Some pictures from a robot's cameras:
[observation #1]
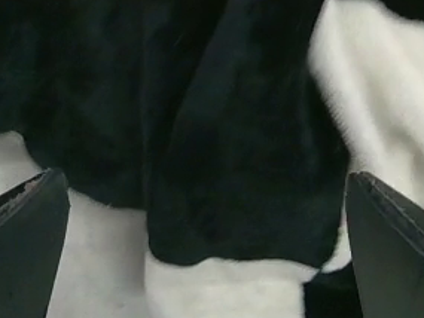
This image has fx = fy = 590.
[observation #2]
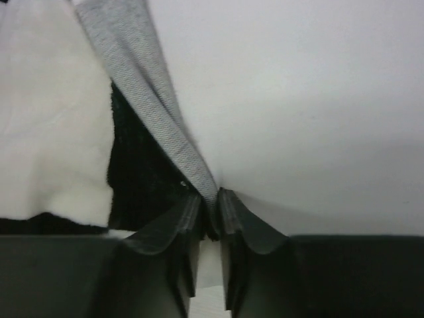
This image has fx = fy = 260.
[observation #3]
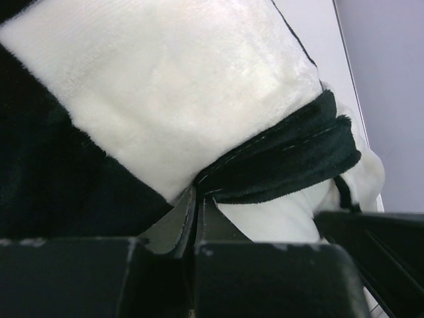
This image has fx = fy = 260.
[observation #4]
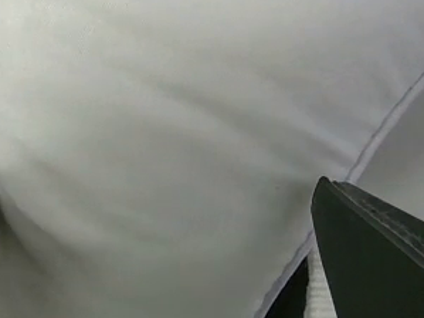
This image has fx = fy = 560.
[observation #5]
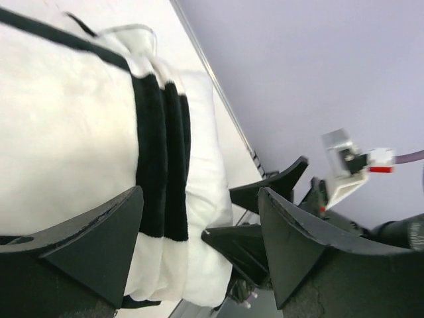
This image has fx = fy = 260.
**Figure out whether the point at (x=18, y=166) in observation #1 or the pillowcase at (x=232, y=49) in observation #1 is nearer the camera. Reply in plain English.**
Measured from the camera, the closer of the pillowcase at (x=232, y=49) in observation #1 and the point at (x=18, y=166) in observation #1 is the pillowcase at (x=232, y=49) in observation #1.

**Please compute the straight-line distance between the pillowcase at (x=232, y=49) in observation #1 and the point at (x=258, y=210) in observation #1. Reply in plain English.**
The actual distance between the pillowcase at (x=232, y=49) in observation #1 and the point at (x=258, y=210) in observation #1 is close to 6.9cm.

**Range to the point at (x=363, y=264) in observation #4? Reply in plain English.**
Relative to the camera, the point at (x=363, y=264) in observation #4 sits at a depth of 12.4cm.

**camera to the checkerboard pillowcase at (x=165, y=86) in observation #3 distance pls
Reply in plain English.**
The checkerboard pillowcase at (x=165, y=86) in observation #3 appears at a camera distance of 13.2cm.

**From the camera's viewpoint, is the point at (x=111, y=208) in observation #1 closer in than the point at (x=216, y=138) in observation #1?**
no

